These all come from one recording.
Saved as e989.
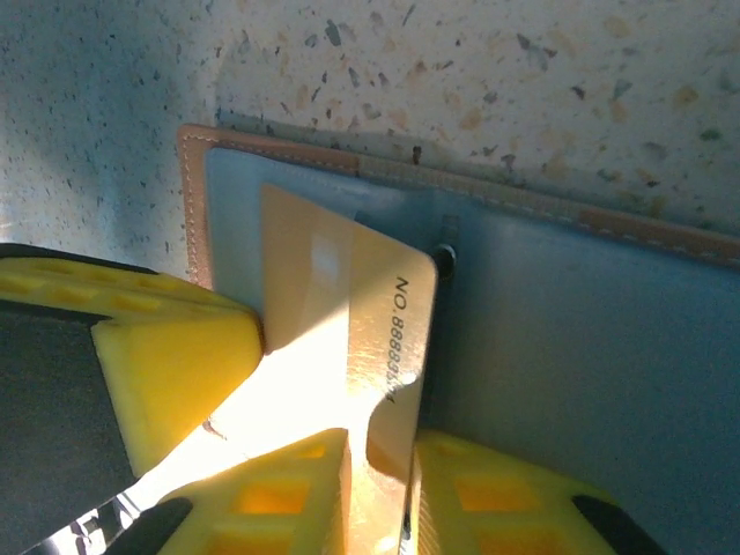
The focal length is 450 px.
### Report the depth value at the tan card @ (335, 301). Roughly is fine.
9cm

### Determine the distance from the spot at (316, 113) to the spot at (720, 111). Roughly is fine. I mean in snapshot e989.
7cm

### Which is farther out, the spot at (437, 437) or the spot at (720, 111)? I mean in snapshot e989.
the spot at (437, 437)

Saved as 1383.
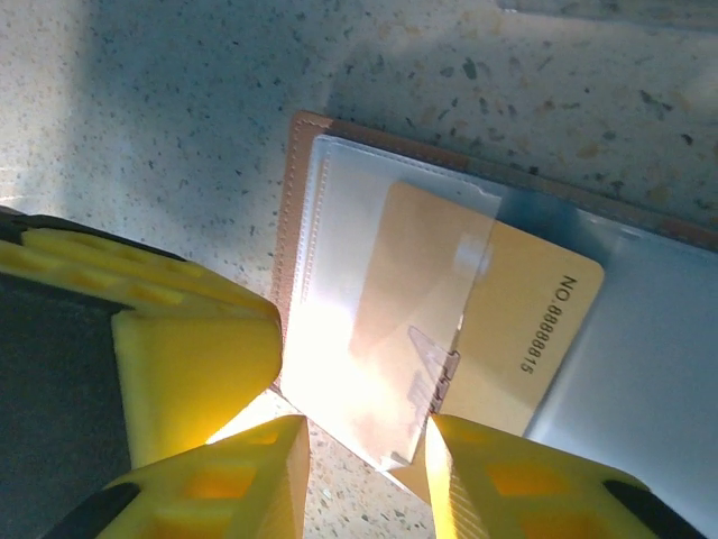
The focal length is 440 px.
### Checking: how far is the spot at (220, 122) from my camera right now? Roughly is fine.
16cm

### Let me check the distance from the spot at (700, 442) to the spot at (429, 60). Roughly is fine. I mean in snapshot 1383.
10cm

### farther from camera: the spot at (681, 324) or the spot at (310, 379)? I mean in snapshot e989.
the spot at (310, 379)

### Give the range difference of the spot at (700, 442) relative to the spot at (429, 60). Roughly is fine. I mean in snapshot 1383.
-3cm

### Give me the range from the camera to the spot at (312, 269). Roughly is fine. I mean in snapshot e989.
10cm

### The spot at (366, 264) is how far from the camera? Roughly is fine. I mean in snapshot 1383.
12cm

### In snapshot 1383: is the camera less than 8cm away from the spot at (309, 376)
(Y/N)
N

